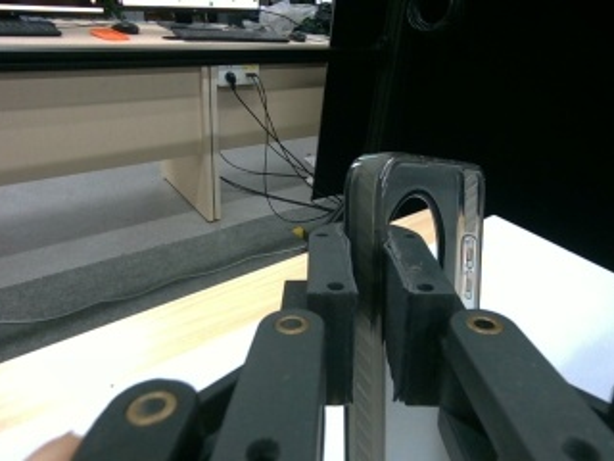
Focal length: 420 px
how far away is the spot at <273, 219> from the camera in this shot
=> About 191.4 cm.
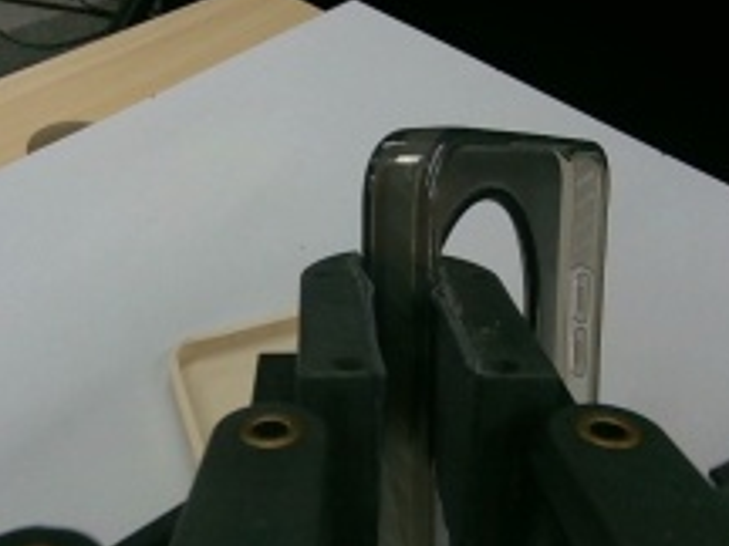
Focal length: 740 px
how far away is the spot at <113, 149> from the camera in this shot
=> About 38.6 cm.
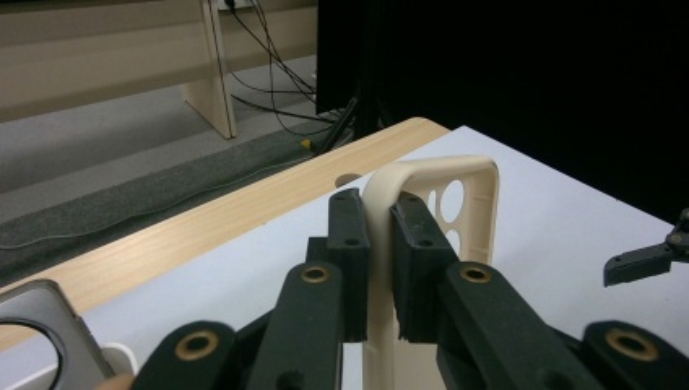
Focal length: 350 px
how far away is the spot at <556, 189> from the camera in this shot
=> About 47.9 cm.
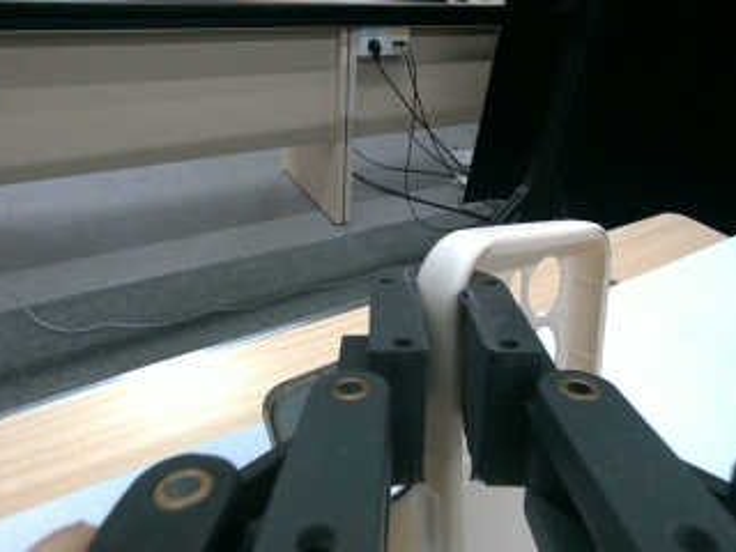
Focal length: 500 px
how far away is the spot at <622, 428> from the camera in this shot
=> About 6.2 cm.
